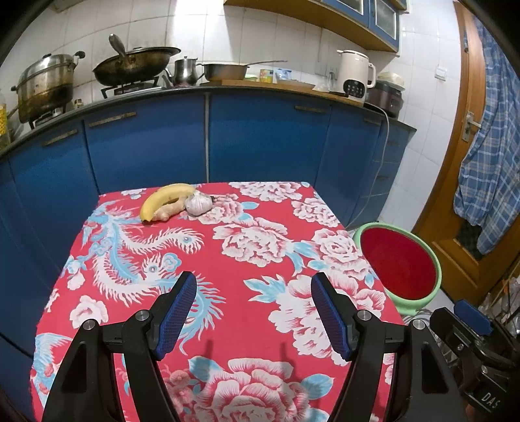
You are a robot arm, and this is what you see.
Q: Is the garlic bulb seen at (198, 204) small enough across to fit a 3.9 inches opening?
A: yes
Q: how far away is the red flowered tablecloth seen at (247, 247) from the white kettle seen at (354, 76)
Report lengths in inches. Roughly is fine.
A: 38 inches
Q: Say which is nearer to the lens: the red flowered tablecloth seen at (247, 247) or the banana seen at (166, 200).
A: the red flowered tablecloth
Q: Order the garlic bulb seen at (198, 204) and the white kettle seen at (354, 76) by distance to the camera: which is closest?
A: the garlic bulb
